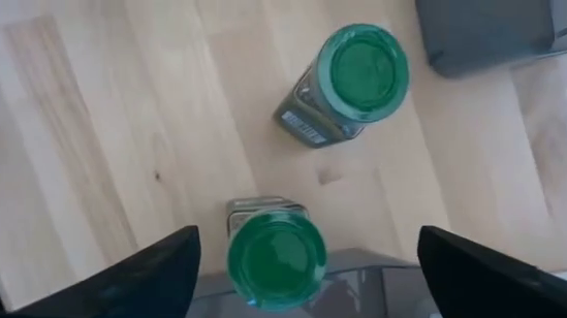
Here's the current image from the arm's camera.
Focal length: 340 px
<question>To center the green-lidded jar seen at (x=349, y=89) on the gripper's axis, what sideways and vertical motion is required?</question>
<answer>0.8 in right; 1.7 in up</answer>
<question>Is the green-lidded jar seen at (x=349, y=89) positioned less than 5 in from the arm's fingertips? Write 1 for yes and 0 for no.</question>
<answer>1</answer>
